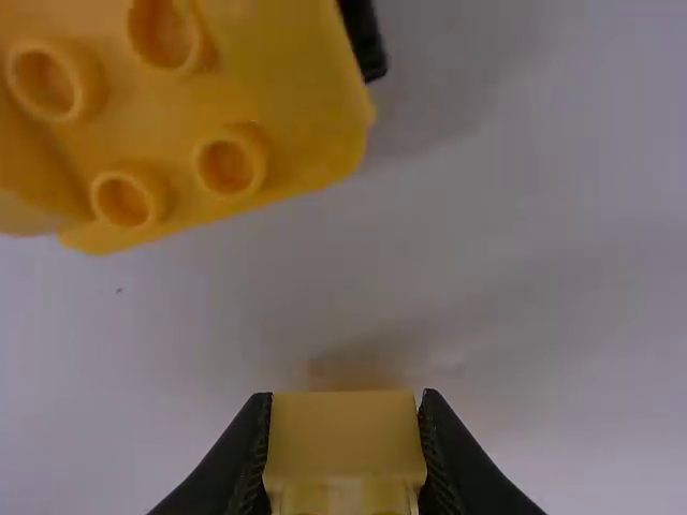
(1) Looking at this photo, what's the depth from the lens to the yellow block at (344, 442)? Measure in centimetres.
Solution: 8.0 cm
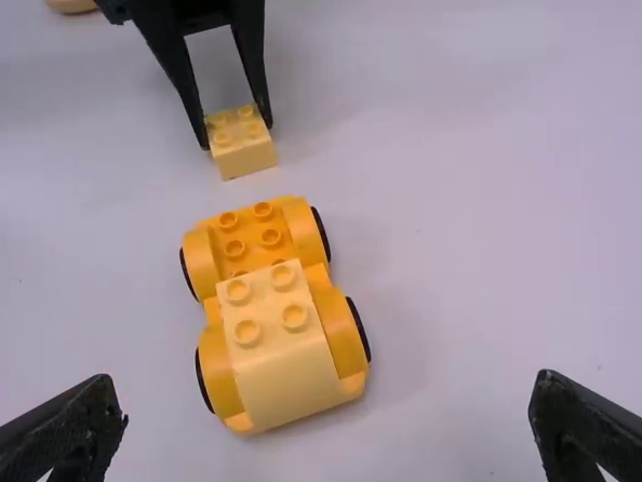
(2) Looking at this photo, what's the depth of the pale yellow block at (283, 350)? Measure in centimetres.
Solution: 13.6 cm
